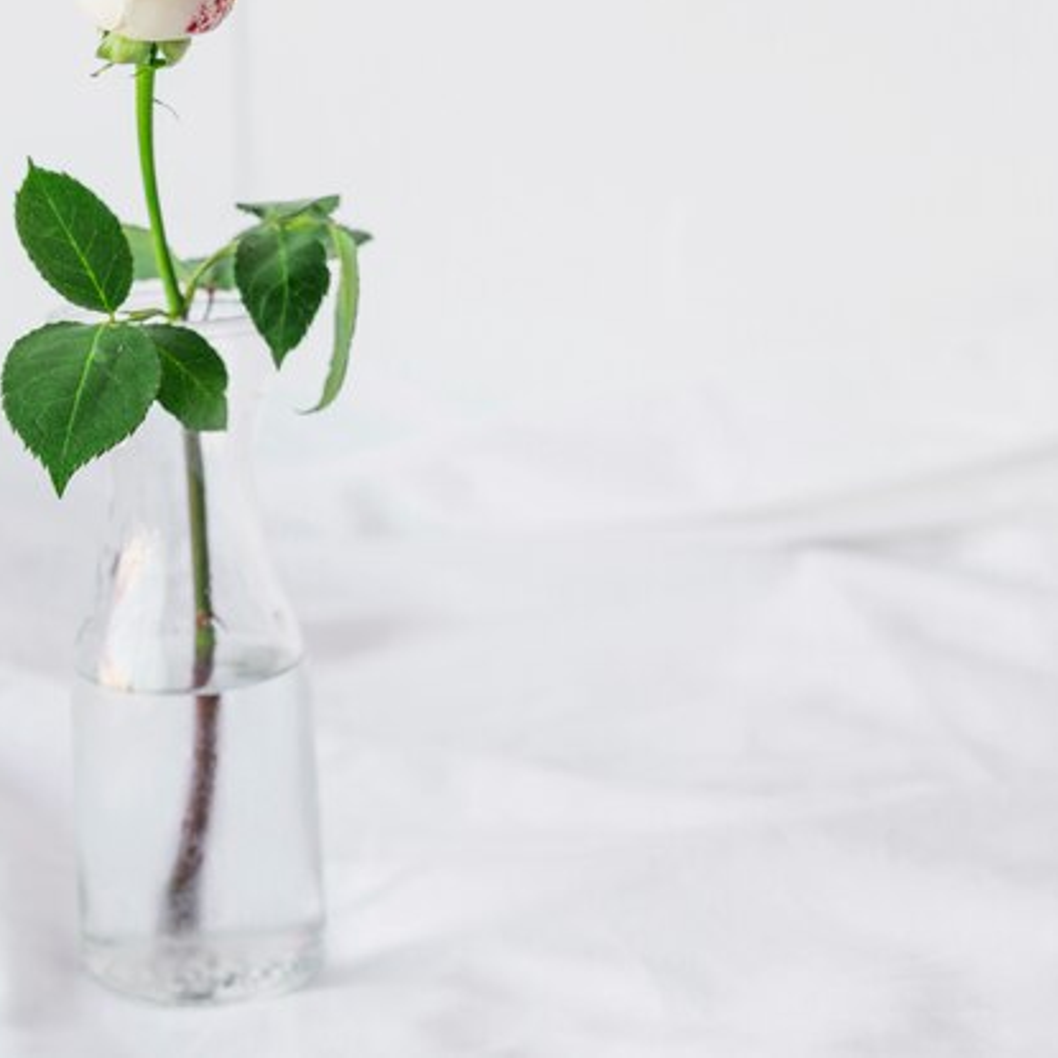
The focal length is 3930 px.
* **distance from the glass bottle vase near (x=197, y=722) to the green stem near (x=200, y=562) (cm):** 4
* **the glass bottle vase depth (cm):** 106
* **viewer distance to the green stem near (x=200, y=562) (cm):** 106
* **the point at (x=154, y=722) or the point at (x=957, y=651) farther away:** point at (x=957, y=651)
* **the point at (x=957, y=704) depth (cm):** 133
